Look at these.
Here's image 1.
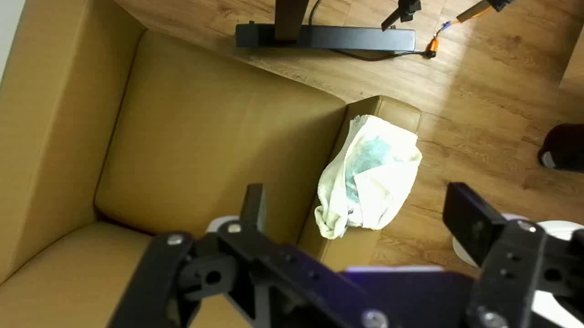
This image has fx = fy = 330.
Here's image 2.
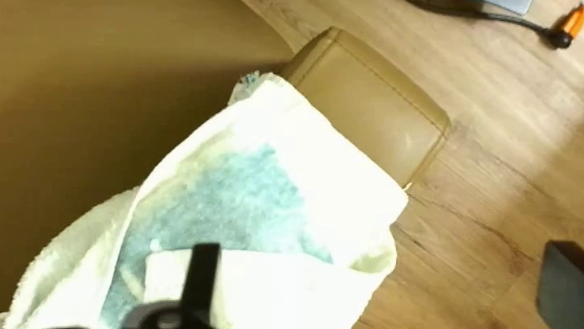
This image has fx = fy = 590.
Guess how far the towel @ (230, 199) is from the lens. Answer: Roughly 33.2 centimeters.
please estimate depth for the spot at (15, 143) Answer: Roughly 55.7 centimeters.
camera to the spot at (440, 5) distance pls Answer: Roughly 104.8 centimeters.
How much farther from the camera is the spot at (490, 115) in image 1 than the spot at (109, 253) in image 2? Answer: 106.6 centimeters.
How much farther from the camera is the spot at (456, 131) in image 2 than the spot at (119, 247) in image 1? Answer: 24.2 centimeters.
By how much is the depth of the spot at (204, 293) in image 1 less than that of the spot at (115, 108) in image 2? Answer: 45.4 centimeters.
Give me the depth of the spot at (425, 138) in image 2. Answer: Roughly 36.6 centimeters.
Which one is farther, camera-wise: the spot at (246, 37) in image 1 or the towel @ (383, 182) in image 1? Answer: The spot at (246, 37) in image 1.
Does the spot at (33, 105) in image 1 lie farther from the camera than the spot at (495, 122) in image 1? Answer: Nope.
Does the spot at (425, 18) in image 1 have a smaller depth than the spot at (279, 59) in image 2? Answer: Nope.
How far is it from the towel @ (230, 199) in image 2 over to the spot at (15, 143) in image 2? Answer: Roughly 32.3 centimeters.
